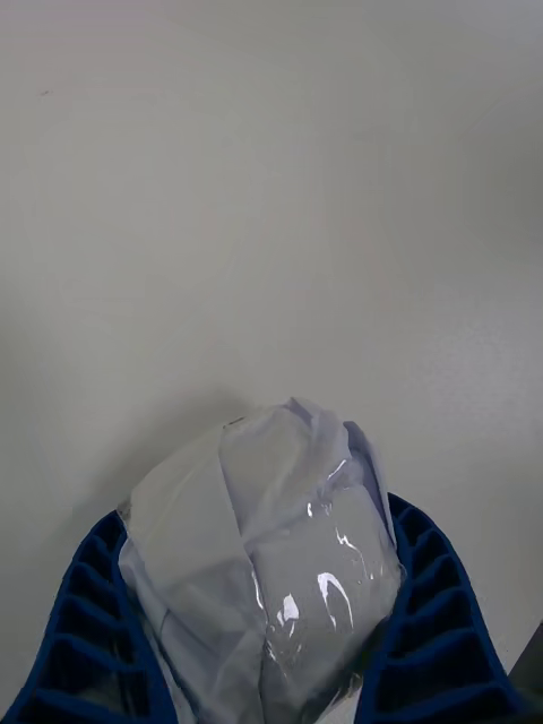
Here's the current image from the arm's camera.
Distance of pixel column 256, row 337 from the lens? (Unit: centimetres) About 17 cm.
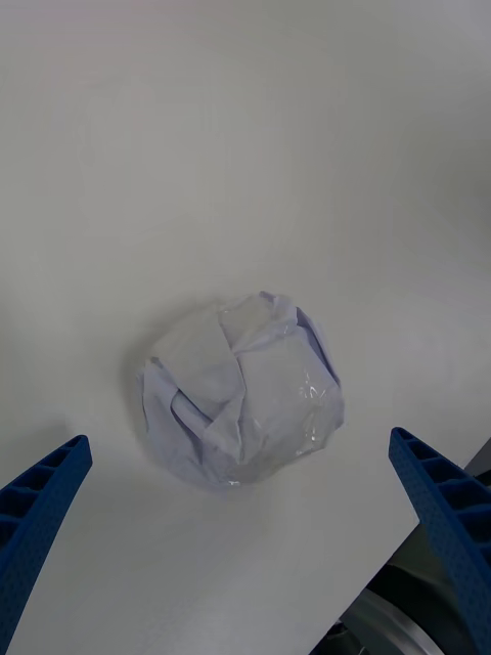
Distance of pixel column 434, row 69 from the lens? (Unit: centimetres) About 34 cm.
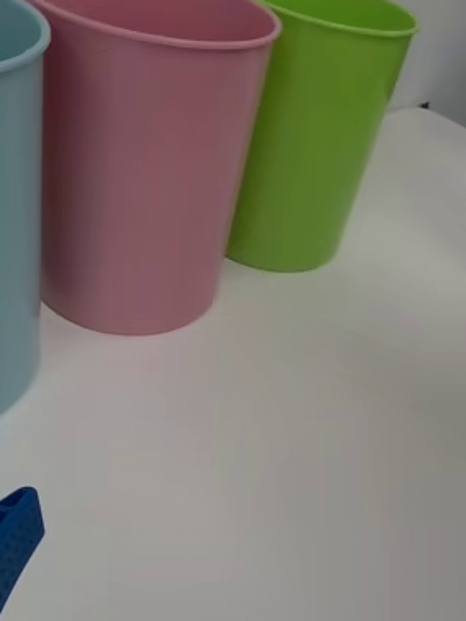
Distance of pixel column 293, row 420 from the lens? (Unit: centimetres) About 46 cm.
